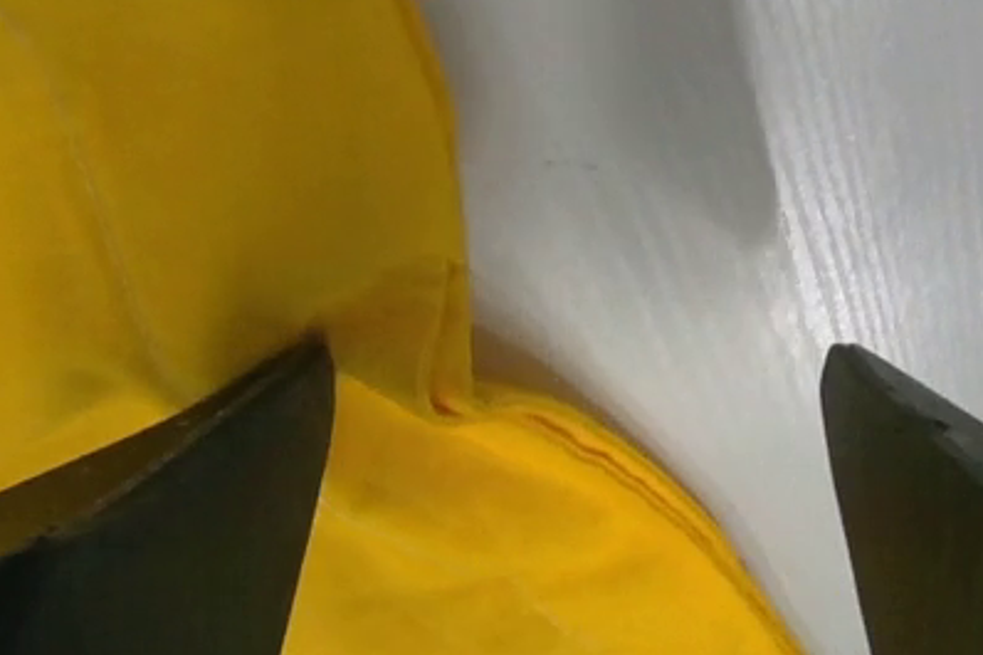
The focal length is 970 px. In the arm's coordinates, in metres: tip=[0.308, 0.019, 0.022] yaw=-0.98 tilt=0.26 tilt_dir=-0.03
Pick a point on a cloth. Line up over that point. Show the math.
Cloth: at (58, 122)
Going straight down, the gripper lands at: (566, 323)
Offset right in the picture ≈ -0.061 m
Offset up in the picture ≈ 0.048 m
Picture right, in the arm's axes = (cos(yaw), sin(yaw)) = (cos(-0.98), sin(-0.98)) = (0.557, -0.830)
Picture up, in the arm's axes = (-sin(yaw), cos(yaw)) = (0.830, 0.557)
Move = offset right · picture right + offset up · picture up = -0.061 · (0.557, -0.830) + 0.048 · (0.830, 0.557) = (0.006, 0.077) m
Goal = tip + move = (0.308, 0.019) + (0.006, 0.077) = (0.314, 0.096) m
Distance to move = √(0.006² + 0.077²) = 0.077 m
Lined up to begin with (within 0.02 m)? 0.077 ≥ 0.02, so no
